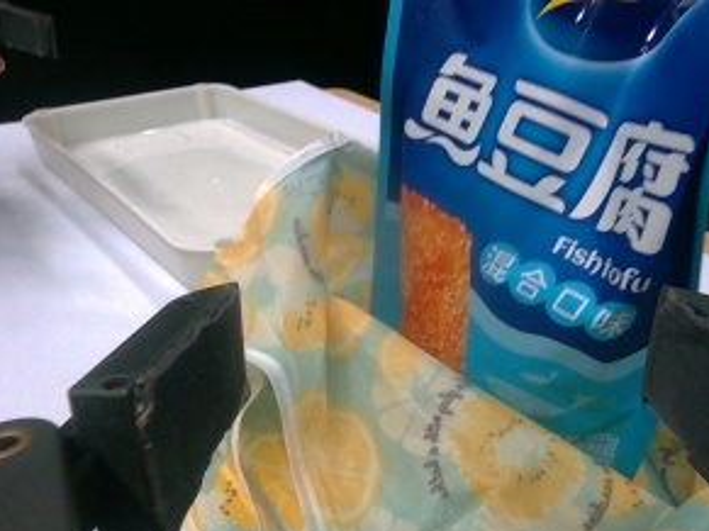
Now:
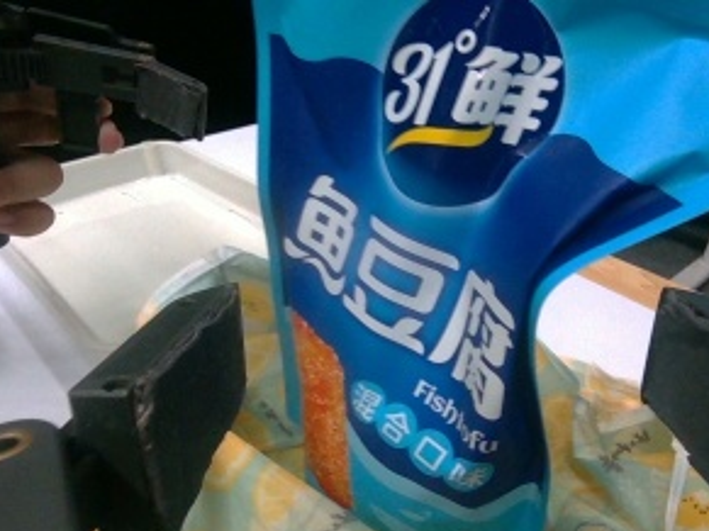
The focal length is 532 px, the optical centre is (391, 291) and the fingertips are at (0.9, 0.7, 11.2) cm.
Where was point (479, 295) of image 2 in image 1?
[638, 140]
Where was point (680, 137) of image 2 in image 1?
out of view
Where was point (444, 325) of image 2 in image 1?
[588, 181]
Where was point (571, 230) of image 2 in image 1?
out of view
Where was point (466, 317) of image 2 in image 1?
[617, 168]
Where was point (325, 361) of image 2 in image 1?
[447, 235]
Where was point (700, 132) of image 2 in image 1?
out of view
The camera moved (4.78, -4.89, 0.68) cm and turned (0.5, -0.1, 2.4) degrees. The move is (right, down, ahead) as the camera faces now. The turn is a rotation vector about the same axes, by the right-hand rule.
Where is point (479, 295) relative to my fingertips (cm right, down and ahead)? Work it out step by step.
Match in image 1: (638, 140)
Lens distortion: small
Without the rotation = (638, 140) rotated by (-0.5, 0.1, -2.4) degrees = (632, 135)
Disparity in y = 135 - 295 = -160 px
Pixels from centre = 135 - 291 = -156 px
Depth = (focal length · move down - pixels from centre · move ahead) / disparity = (532 · (-4.89) - (-156) · 0.68) / (-160) = (-2601.48 - (-106.08)) / (-160) = -2495.4 / (-160) = 15.6 cm
Right of the camera = (x - centre x) · depth / focal length = (479 - 391) · 15.6 / 532 = 2.6 cm
Down from the camera = (y - centre y) · depth / focal length = (295 - 291) · 15.6 / 532 = 0.1 cm
From the fingertips = (right, down, depth) - fingertips = (2.6, 0.1, 15.6) - (0.9, 0.7, 11.2) = (1.7, -0.6, 4.4) cm
Would closing now pinch that exact spot? no
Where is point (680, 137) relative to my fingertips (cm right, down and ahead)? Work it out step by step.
Match in image 1: out of view, so can't triangulate
Depth ≈ 11.6 cm
Right of the camera = (x - centre x) · depth / focal length = (680 - 391) · 11.6 / 532 = 6.3 cm
Down from the camera = (y - centre y) · depth / focal length = (137 - 291) · 11.6 / 532 = -3.4 cm
From the fingertips = (right, down, depth) - fingertips = (6.3, -3.4, 11.6) - (0.9, 0.7, 11.2) = (5.4, -4.1, 0.4) cm
Would closing now pinch that exact spot? no
